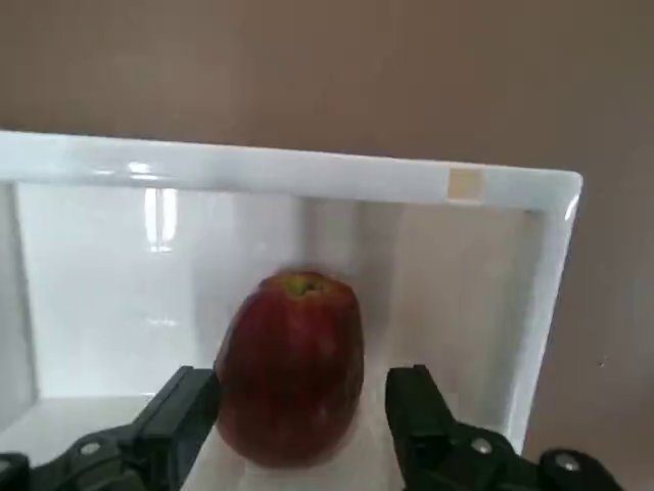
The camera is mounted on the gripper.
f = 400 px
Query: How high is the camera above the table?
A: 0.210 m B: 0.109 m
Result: A
